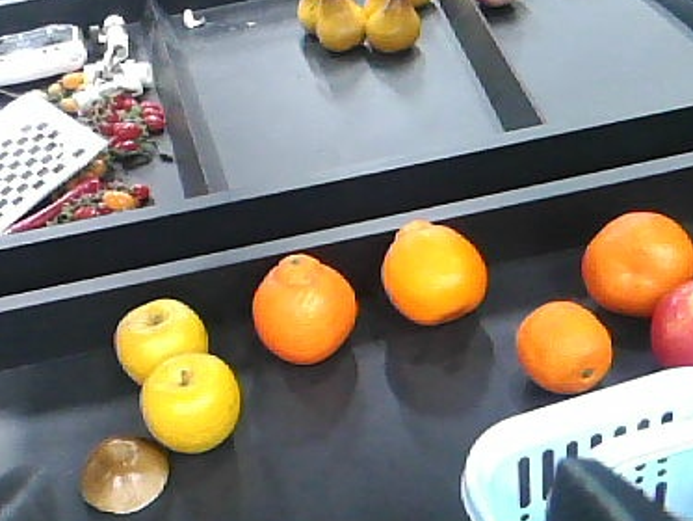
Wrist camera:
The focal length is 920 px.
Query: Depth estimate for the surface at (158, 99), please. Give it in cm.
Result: 125.8cm
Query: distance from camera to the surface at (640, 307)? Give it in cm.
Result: 79.4cm
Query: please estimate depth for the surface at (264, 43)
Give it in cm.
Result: 137.2cm
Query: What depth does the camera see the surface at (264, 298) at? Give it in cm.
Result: 79.4cm
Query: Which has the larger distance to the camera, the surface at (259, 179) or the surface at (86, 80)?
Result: The surface at (86, 80)
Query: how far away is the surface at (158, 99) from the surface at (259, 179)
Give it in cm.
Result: 26.4cm
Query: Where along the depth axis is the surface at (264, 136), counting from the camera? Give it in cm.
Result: 116.1cm
